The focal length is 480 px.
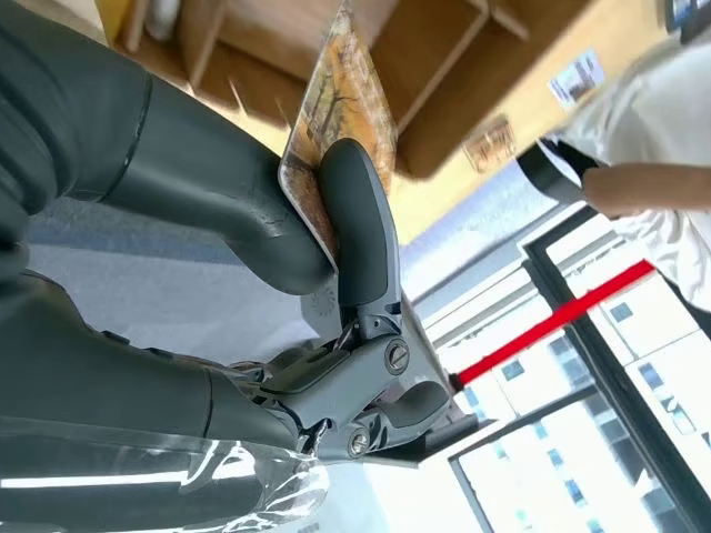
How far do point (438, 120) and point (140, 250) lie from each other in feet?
5.512

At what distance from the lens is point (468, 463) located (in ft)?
12.659

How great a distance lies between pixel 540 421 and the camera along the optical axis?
363.9cm

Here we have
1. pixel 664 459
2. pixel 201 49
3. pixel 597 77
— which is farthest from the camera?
pixel 664 459

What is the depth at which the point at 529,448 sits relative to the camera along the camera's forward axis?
3632 millimetres

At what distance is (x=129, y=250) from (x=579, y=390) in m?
3.230

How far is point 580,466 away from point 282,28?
12.812 feet

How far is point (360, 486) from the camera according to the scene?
304.4cm

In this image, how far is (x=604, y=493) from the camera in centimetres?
327.7

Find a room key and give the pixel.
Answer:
(336,121)

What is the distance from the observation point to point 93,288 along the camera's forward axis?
182.8 cm

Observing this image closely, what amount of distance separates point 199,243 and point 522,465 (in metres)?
3.061

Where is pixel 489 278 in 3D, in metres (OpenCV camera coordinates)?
(1.025, 0.090, 3.648)

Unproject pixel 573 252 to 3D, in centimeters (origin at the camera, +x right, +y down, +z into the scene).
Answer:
(168.2, -10.6, 365.1)

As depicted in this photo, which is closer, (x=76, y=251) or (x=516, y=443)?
(x=76, y=251)

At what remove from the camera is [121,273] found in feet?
5.956

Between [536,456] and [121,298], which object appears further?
[536,456]

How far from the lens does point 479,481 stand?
3.766 meters
